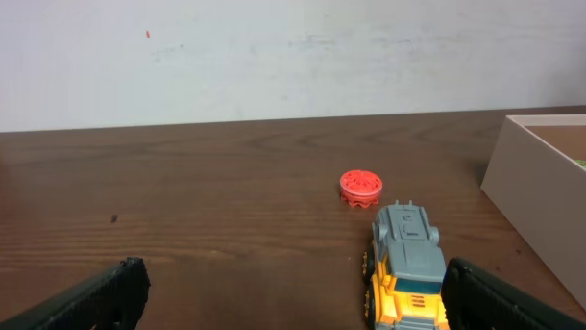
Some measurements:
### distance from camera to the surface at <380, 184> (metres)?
Approx. 0.384 metres

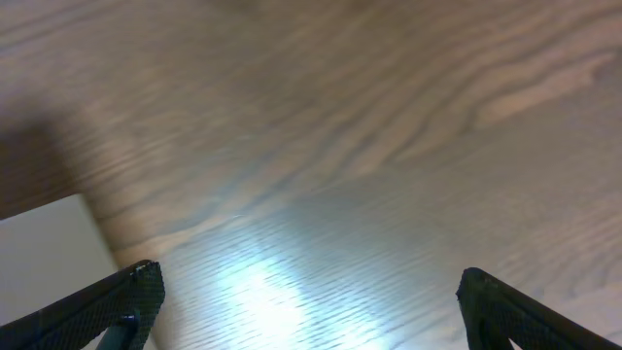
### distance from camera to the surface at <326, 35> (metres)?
Approx. 0.240 metres

